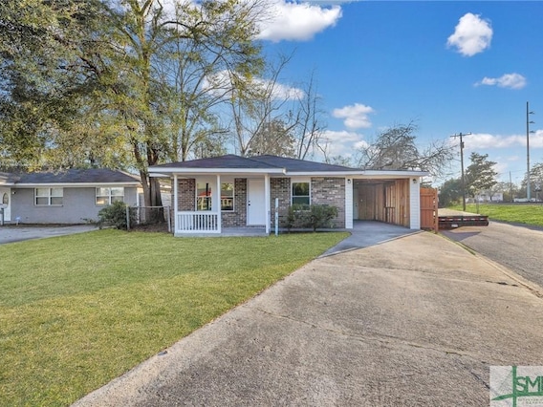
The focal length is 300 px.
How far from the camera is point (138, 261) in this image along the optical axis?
7.06 meters

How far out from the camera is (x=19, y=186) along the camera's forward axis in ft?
61.7

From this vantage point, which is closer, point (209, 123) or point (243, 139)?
point (209, 123)

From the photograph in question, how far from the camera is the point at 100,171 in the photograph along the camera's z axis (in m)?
20.3

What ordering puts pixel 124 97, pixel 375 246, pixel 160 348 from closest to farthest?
pixel 160 348, pixel 375 246, pixel 124 97

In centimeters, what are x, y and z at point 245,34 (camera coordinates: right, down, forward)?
(-118, -767, 1375)

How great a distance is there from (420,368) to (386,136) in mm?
27852

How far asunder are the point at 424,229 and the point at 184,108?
1236 centimetres

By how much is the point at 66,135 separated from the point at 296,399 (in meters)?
11.3

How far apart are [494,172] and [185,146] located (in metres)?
37.1

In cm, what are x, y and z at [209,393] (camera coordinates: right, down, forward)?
(-46, 143, 229)

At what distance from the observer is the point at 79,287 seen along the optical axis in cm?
509

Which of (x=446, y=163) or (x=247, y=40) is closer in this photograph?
(x=247, y=40)

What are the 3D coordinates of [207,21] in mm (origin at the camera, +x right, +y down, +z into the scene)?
(-2864, -8255, 13768)

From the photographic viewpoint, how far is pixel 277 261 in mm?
6710

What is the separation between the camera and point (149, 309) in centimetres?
396

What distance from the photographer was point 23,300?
4.49 meters

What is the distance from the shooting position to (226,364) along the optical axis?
2.68 meters

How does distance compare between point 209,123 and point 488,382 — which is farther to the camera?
point 209,123

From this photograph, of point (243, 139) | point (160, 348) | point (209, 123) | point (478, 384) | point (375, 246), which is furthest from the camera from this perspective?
point (243, 139)

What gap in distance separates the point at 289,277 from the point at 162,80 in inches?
485

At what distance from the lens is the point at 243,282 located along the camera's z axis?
202 inches

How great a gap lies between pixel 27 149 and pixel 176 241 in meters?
4.82
